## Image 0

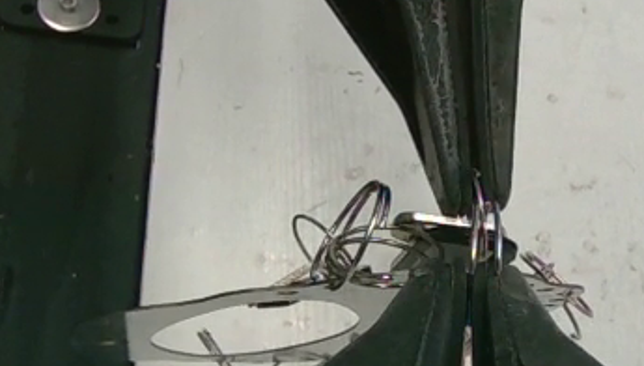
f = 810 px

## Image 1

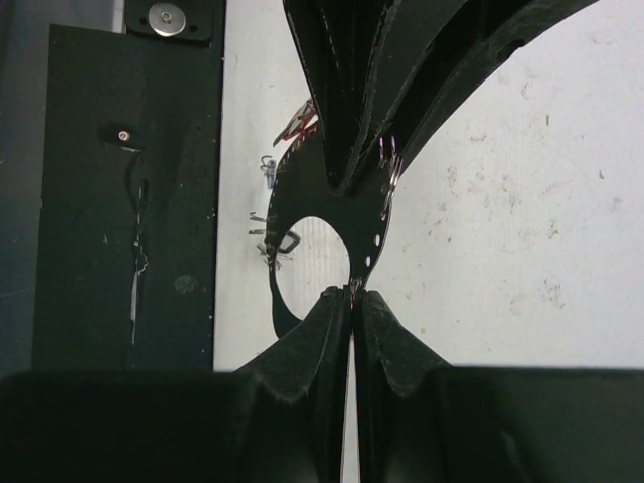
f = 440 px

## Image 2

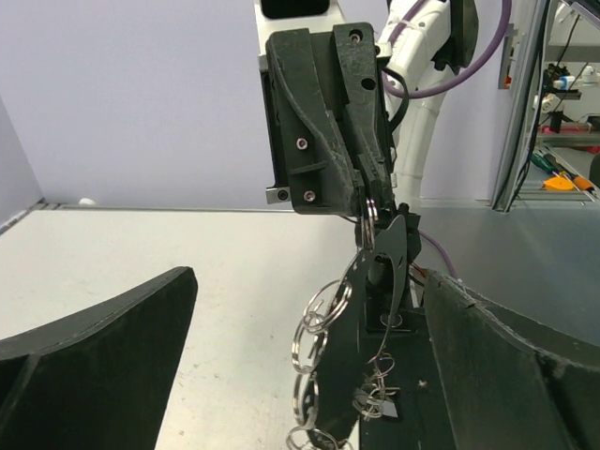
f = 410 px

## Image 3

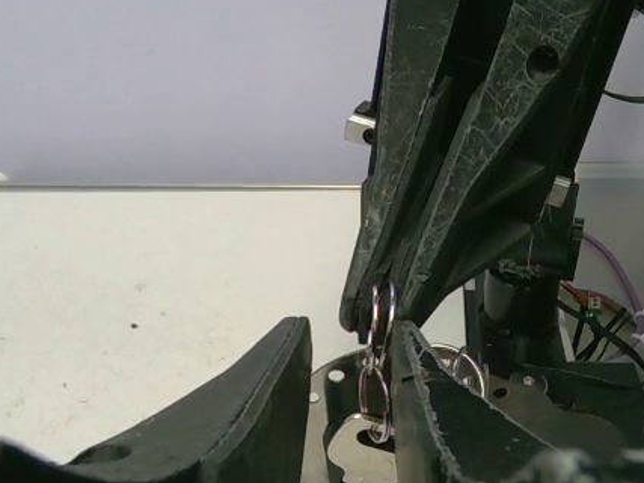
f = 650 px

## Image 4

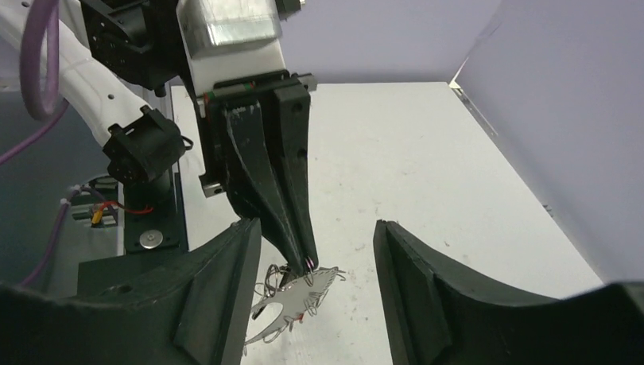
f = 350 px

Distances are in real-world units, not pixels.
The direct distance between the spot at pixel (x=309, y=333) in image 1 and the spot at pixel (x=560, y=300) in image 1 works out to 44 cm.
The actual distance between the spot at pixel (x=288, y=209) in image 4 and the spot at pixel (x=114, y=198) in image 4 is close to 40 cm.
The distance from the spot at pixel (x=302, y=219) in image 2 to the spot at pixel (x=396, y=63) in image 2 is 45 cm.
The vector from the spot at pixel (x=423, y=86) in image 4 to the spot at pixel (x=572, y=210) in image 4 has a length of 45 cm.
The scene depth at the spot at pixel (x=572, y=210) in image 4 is 71 cm.
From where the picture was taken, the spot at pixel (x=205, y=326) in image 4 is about 8 cm away.
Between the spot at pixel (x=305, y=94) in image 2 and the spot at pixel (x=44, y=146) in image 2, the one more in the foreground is the spot at pixel (x=305, y=94) in image 2.
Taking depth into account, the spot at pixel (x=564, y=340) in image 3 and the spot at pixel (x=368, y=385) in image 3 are 45 cm apart.
